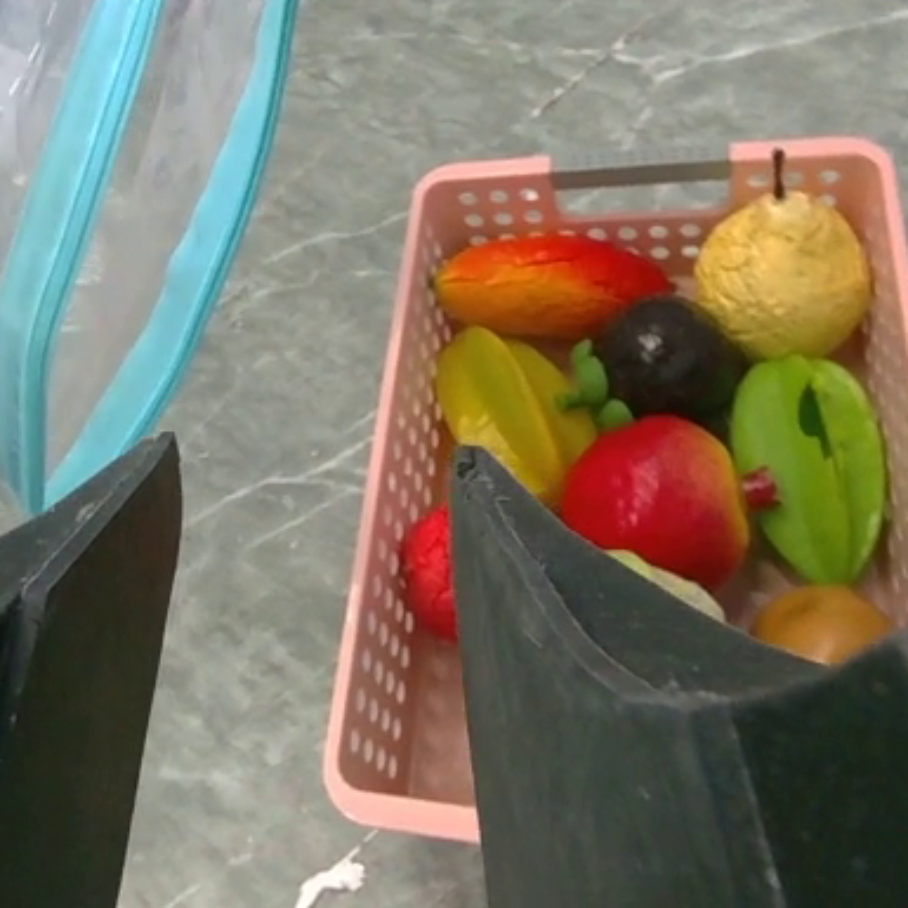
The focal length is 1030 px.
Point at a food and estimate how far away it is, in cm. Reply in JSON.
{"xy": [548, 284], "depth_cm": 47.7}
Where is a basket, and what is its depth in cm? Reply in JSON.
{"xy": [395, 748], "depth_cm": 41.3}
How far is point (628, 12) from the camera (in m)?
0.642
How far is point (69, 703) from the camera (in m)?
0.093
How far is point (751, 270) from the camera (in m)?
0.432
